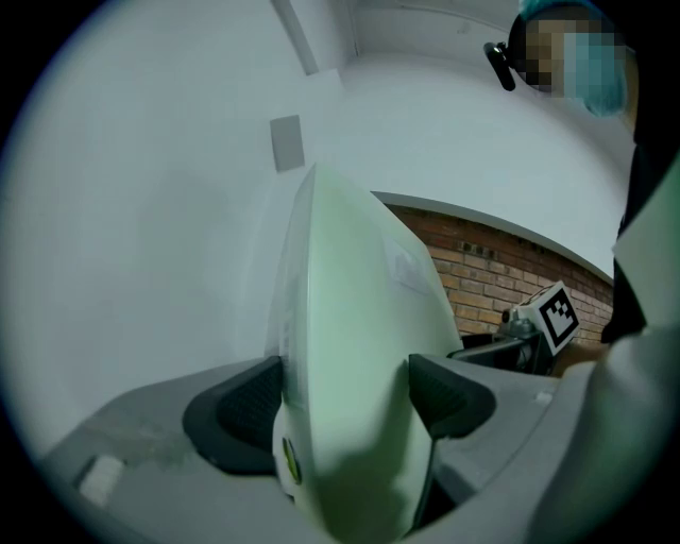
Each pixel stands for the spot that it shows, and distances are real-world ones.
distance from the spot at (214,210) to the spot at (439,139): 91.0 cm
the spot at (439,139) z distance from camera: 51.2 cm
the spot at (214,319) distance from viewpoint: 43.9 cm
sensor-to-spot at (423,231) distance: 66.3 cm
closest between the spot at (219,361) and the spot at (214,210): the spot at (214,210)
